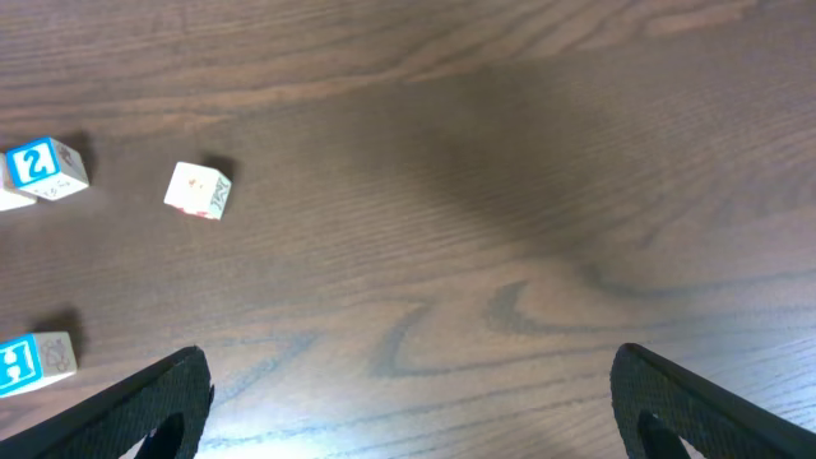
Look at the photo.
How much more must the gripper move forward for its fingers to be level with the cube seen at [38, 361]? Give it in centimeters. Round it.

Roughly 12 centimeters ahead of the tips.

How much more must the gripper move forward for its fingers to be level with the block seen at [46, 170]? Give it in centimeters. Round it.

Roughly 20 centimeters ahead of the tips.

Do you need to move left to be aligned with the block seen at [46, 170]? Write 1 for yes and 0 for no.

1

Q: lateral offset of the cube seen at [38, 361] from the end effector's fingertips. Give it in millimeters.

Close to 226 millimeters left.

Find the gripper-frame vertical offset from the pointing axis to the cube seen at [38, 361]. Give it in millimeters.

It's 109 millimeters down in the gripper's frame.

